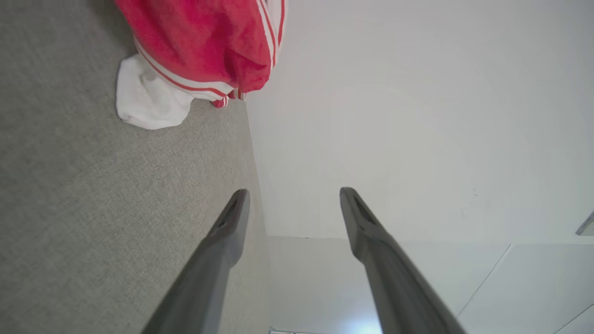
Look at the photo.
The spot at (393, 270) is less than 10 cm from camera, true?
yes

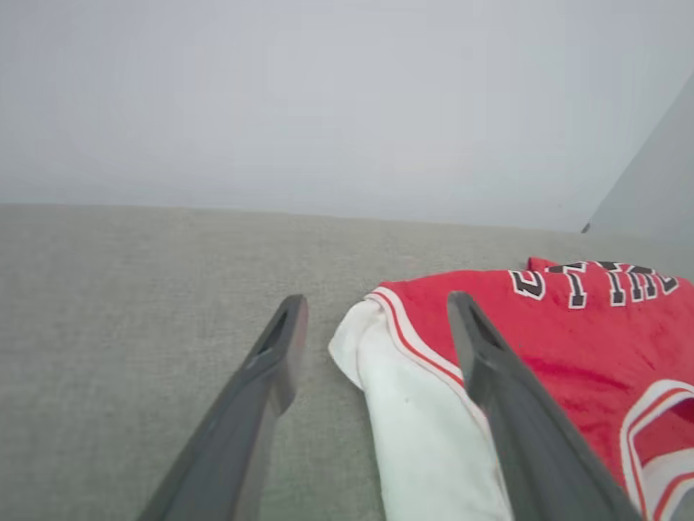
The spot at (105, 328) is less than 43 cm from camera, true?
yes

